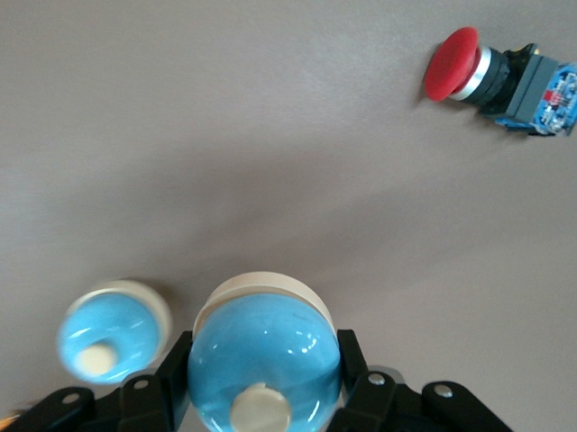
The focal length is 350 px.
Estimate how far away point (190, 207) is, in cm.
22.0
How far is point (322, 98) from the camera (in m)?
0.204
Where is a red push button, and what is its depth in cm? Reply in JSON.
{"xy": [495, 72], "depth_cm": 17.2}
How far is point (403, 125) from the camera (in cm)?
20.8
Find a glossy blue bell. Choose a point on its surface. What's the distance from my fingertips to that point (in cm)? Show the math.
Where the fingertips would meet: pixel (267, 344), depth ≈ 16.4 cm
Glossy blue bell: pixel (262, 355), depth ≈ 11.3 cm
Ahead = object depth − fingertip depth = 11.3 − 16.4 = -5.1 cm
Right of the fingertips ≈ 0.2 cm
Down from the fingertips ≈ -1.5 cm
Distance = √(ahead² + right² + down²) = √((-5.1)² + 0.2² + (-1.5)²) = 5.3 cm
